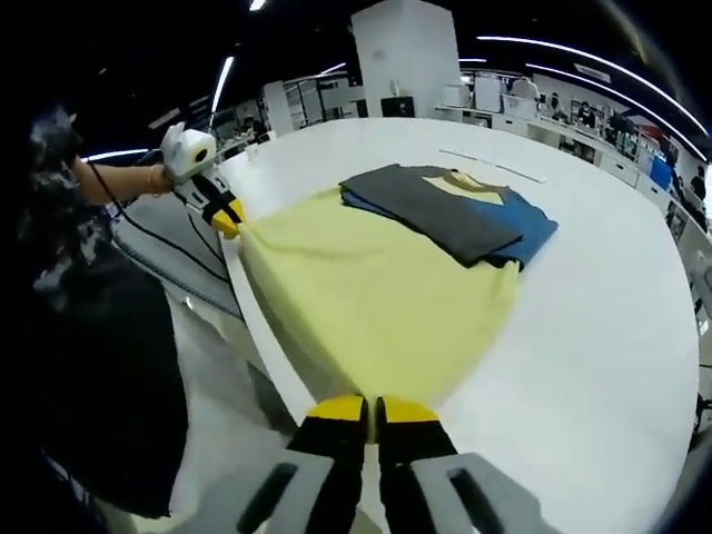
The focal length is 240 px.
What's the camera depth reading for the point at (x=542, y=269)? Approx. 206 millimeters.
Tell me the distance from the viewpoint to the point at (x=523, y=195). Approx. 328 millimeters.
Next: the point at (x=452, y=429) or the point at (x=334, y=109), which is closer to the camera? The point at (x=452, y=429).
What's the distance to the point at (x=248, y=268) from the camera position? Approx. 288 millimeters.
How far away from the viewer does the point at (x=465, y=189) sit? Approx. 336 millimeters.
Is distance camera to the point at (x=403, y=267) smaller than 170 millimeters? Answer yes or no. No.
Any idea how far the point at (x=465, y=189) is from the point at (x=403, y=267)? Approx. 219 millimeters.
